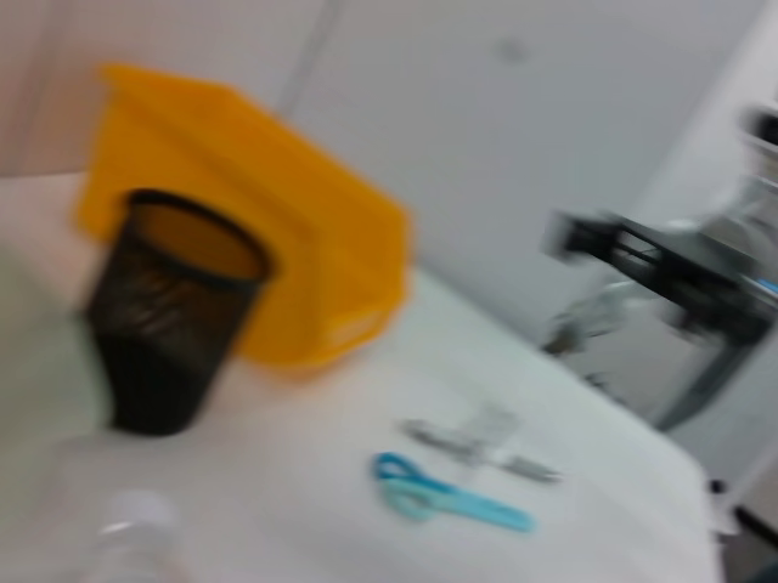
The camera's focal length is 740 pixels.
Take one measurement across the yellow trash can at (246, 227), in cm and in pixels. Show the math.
True span ≈ 24.0 cm
Edges: (101, 125), (386, 325)
Apparent span = √((386 - 101)² + (325 - 125)²) = 348 px
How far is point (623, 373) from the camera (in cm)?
223.6
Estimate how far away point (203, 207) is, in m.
0.40
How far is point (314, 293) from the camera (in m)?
0.45
